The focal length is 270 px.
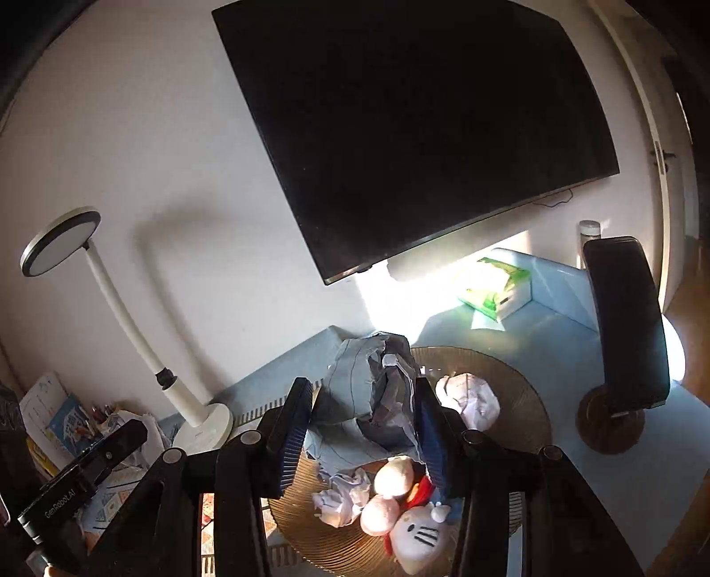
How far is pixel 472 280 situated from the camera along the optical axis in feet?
1.493

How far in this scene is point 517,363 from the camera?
32.8 cm

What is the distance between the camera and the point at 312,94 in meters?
0.283

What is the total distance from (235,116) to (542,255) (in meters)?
0.767

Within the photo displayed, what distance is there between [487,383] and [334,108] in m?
0.393

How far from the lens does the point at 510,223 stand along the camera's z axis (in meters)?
0.543

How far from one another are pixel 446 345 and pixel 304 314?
10.25 inches

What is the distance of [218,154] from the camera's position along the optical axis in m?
0.363

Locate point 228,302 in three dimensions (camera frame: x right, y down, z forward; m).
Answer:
(-0.237, -0.022, 0.461)

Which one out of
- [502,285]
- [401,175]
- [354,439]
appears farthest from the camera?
[502,285]

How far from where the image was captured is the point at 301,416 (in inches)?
3.77

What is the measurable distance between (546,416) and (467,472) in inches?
7.10

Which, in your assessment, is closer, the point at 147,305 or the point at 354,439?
the point at 354,439

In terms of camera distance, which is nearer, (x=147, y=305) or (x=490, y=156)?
(x=490, y=156)

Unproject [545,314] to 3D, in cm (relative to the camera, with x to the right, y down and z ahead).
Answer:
(31.6, -0.2, 38.3)

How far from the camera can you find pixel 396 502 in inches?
7.34

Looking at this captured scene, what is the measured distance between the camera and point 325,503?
0.192 m
